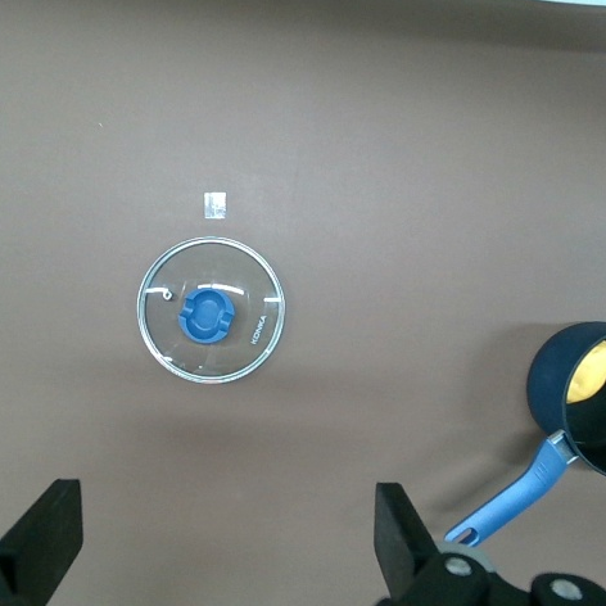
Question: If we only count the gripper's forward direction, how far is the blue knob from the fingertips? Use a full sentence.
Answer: Along where the gripper points, the separation between its tips and the blue knob is 38 centimeters.

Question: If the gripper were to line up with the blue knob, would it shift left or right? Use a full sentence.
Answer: The side of the gripper that the blue knob is on is the left.

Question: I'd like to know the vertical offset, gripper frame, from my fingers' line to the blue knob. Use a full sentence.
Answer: Seen from the wrist camera, the blue knob sits off the gripper axis vertically, at 2 centimeters up.

